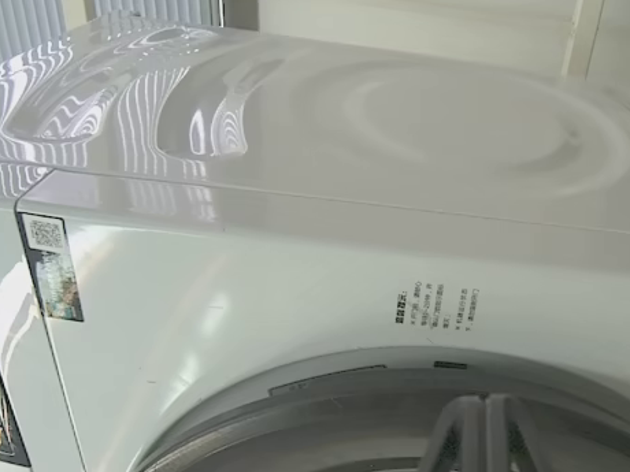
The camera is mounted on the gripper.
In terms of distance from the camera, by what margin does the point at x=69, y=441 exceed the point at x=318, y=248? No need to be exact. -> 0.10 meters
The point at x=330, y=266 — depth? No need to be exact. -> 0.39 meters
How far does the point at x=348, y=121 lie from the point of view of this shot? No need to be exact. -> 0.57 meters
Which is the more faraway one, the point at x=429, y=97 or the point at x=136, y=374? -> the point at x=429, y=97
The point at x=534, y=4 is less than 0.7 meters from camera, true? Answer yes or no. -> no
